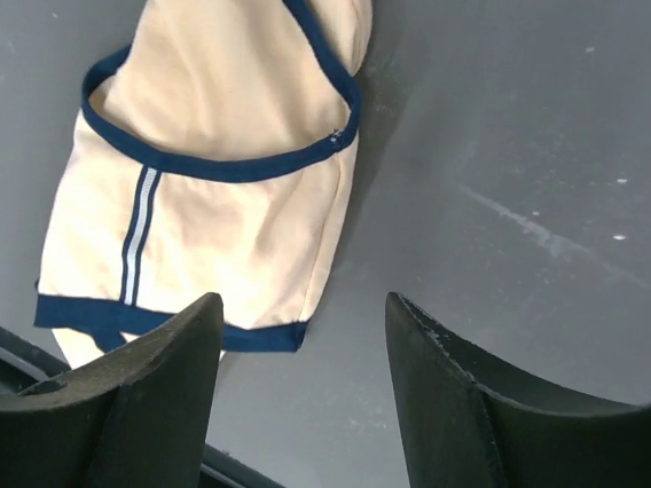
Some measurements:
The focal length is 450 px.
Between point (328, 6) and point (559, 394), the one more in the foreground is point (559, 394).
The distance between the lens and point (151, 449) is 80 mm.
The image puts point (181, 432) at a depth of 98 mm.
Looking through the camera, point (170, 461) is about 91 mm away.
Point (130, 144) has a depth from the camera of 172 mm.
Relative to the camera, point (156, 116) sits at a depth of 170 mm.
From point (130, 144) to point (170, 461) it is 125 mm.
